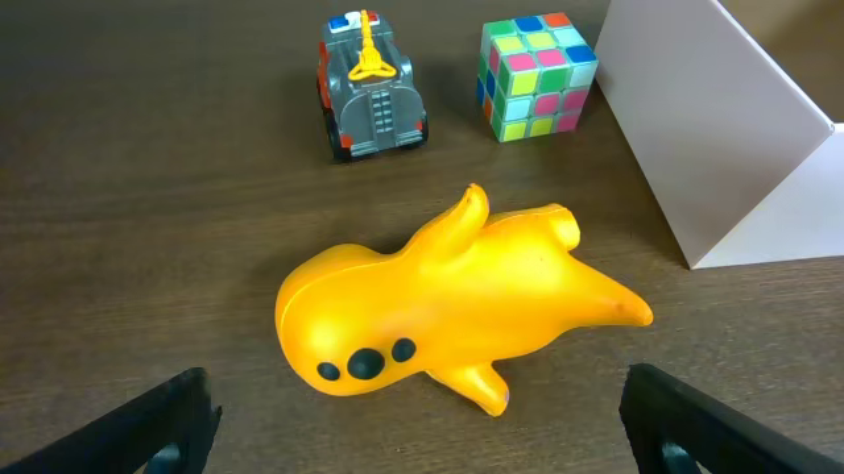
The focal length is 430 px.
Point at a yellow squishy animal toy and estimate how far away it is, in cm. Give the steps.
Location: (449, 303)
Edge pixels: (317, 390), (579, 231)
Apparent size = √((579 − 317)² + (390 − 231)²) = 306 px
Real size ≈ 12.6 cm
Depth = focal length × real size ÷ apparent size = 430 × 12.6 ÷ 306 = 17.7 cm
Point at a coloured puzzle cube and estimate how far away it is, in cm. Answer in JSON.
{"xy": [534, 75], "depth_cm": 25.1}
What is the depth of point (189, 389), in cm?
8.5
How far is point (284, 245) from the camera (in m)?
0.25
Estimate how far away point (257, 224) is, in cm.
26.1
